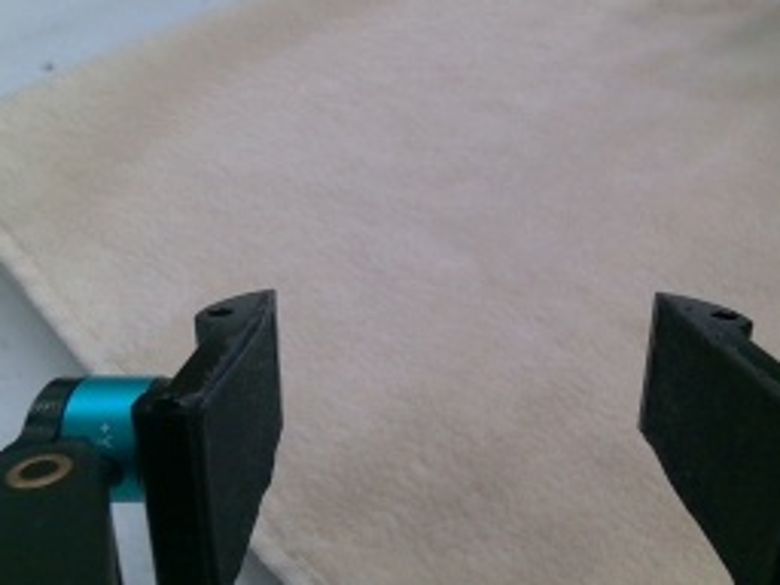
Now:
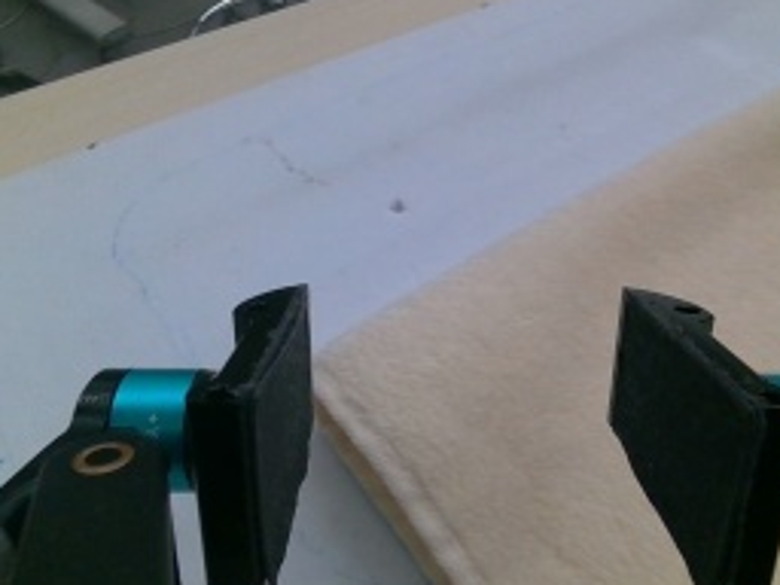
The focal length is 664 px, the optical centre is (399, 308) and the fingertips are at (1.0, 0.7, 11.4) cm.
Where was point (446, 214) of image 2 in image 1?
[88, 66]
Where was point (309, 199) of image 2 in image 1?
out of view
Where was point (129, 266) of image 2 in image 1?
out of view
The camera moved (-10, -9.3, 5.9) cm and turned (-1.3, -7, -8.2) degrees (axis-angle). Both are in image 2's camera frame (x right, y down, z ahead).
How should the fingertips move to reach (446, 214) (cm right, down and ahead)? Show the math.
In image 1: (88, 66)
Lens distortion: small
Without the rotation = (88, 66) rotated by (1.3, 7, 8.2) degrees = (216, 25)
Parallax in x = 216 - 446 = -230 px
Pixels from centre = 216 - 399 = -183 px
Depth = (focal length × move right - pixels from centre × move ahead) / parallax = (664 × (-10) - (-183) × 5.9) / (-230) = (-6640 - (-1079.7)) / (-230) = -5560.3 / (-230) = 24.2 cm
Right of the camera = (x - centre x) × depth / focal length = (446 - 399) × 24.2 / 664 = 1.7 cm
Down from the camera = (y - centre y) × depth / focal length = (214 - 308) × 24.2 / 664 = -3.4 cm
From the fingertips = (right, down, depth) - fingertips = (1.7, -3.4, 24.2) - (1.0, 0.7, 11.4) = (0.7, -4.1, 12.8) cm
Between the fingers? no
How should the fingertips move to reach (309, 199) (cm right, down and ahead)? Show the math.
In image 1: out of view, so can't triangulate
Depth by eye ≈ 24.3 cm
Right of the camera = (x - centre x) × depth / focal length = (309 - 399) × 24.3 / 664 = -3.3 cm
Down from the camera = (y - centre y) × depth / focal length = (199 - 308) × 24.3 / 664 = -4.0 cm
From the fingertips = (right, down, depth) - fingertips = (-3.3, -4.0, 24.3) - (1.0, 0.7, 11.4) = (-4.3, -4.7, 12.9) cm
Between the fingers? no
